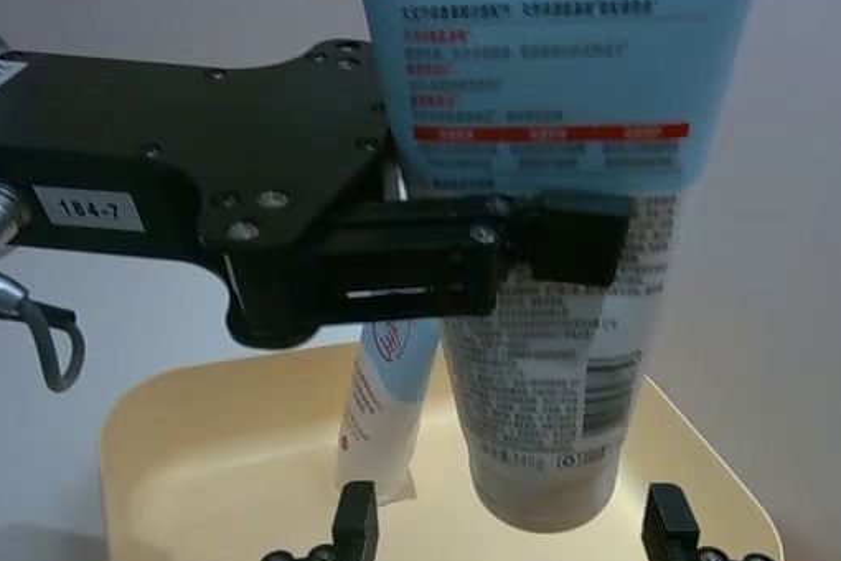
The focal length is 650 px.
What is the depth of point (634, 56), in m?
0.112
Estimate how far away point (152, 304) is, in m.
0.509
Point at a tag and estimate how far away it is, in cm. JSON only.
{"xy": [88, 207], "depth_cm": 13.2}
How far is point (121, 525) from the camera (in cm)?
36.2
